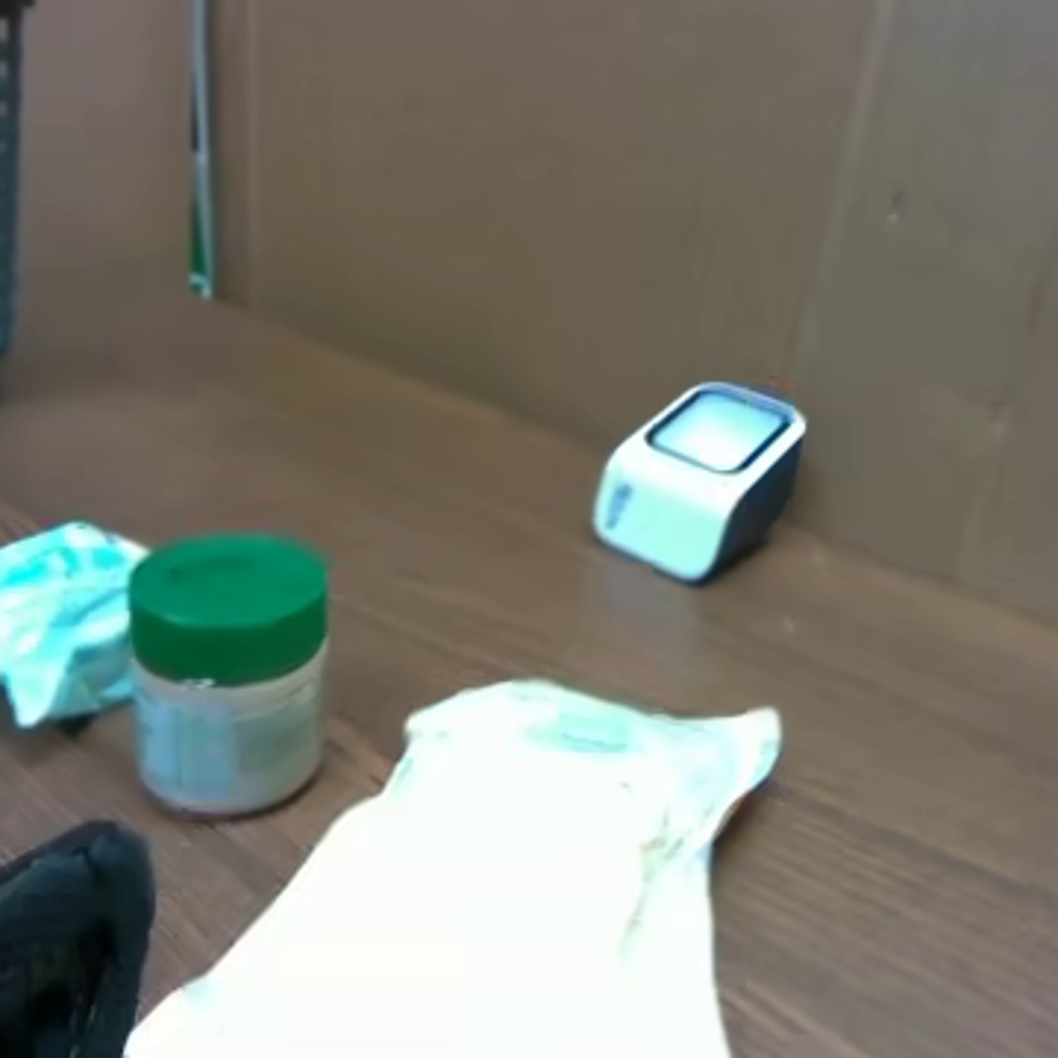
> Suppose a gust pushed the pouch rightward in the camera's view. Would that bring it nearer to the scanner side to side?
yes
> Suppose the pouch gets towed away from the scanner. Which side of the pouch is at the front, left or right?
left
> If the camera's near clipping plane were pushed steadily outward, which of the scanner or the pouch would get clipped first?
the pouch
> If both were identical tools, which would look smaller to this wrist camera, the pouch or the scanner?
the scanner
